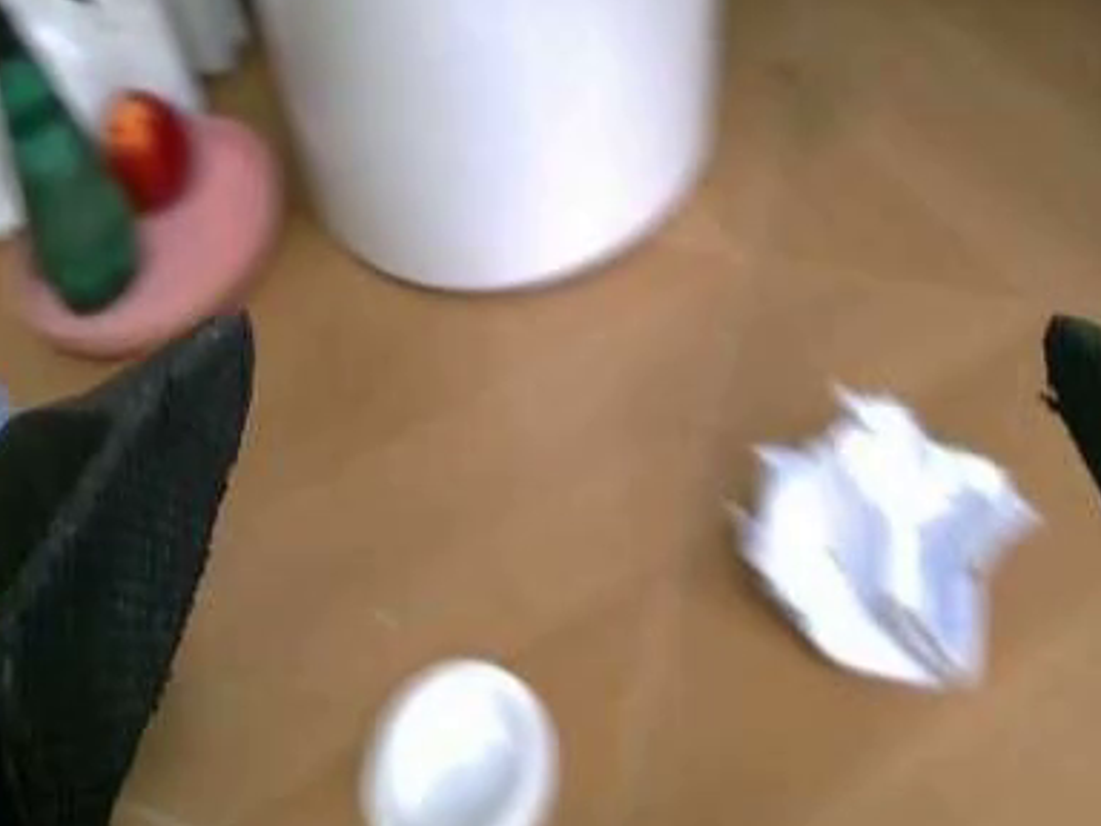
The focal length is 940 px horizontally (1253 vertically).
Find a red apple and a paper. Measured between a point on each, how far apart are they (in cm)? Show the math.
Red apple: pixel (147, 136), depth ≈ 76.2 cm
Paper: pixel (881, 529), depth ≈ 48.4 cm
Offset across the image ≈ 53.8 cm
Depth offset = 76.2 − 48.4 = 27.8 cm
Total distance = √(offset across the image² + depth offset²) = √(53.8² + 27.8²) = 60.6 cm
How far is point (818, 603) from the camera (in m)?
0.49
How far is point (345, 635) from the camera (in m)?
0.56
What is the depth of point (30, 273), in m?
0.76
